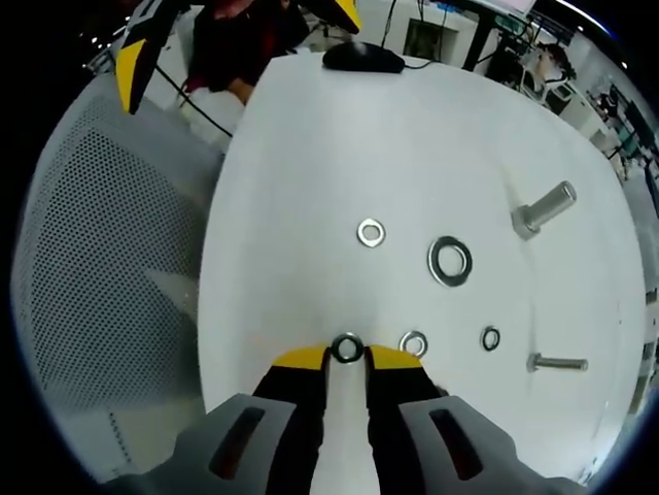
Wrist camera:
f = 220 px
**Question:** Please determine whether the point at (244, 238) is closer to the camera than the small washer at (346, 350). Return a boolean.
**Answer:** False

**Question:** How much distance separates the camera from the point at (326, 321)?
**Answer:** About 12.7 centimetres

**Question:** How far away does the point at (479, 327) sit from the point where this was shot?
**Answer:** About 12.1 centimetres

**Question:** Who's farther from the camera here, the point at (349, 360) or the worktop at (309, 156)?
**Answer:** The worktop at (309, 156)

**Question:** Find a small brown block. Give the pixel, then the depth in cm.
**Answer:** No small brown block in this image

